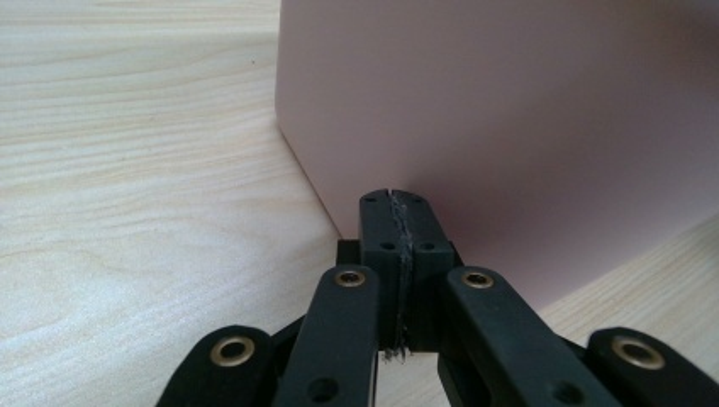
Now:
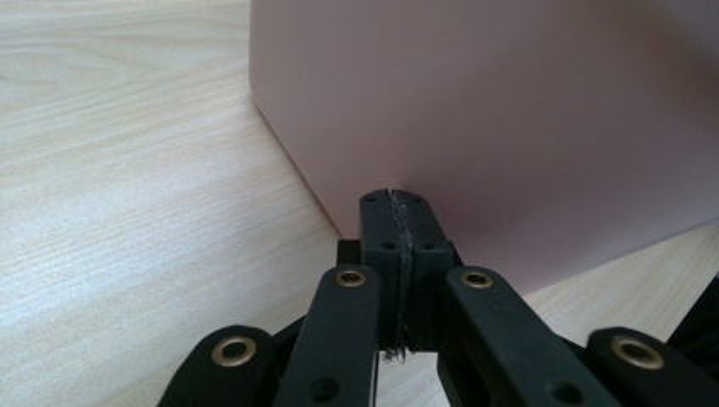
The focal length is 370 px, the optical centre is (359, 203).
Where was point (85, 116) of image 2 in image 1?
[202, 318]
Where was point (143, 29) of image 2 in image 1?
[261, 189]
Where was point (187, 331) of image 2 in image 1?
out of view
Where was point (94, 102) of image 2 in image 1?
[211, 296]
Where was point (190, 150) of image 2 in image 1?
hidden
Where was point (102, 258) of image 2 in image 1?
out of view
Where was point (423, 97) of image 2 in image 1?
out of view
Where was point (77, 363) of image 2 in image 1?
out of view
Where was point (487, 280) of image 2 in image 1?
on the gripper
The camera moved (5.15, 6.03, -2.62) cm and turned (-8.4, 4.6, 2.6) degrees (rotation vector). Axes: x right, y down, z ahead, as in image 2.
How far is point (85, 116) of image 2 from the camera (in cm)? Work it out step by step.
Same point in image 1: (202, 318)
Lens distortion: small
With the camera's turn undone = (202, 318) rotated by (8.4, -4.6, -2.6) degrees = (176, 271)
Disparity in y = 271 − 116 = 155 px
Pixels from centre = 271 − 203 = 68 px
Depth = (focal length × move down − pixels from centre × move ahead) ÷ disparity = (370 × 6.03 − 68 × (-2.62)) ÷ 155 = (2231.1 − (-178.16)) ÷ 155 = 2409.26 ÷ 155 = 15.5 cm
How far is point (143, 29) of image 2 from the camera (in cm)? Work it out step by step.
Same point in image 1: (261, 189)
Lens distortion: small
With the camera's turn undone = (261, 189) rotated by (8.4, -4.6, -2.6) degrees = (225, 138)
Disparity in y = 138 − 29 = 109 px
Pixels from centre = 138 − 203 = -65 px
Depth = (focal length × move down − pixels from centre × move ahead) ÷ disparity = (370 × 6.03 − (-65) × (-2.62)) ÷ 109 = (2231.1 − 170.3) ÷ 109 = 2060.8 ÷ 109 = 18.9 cm
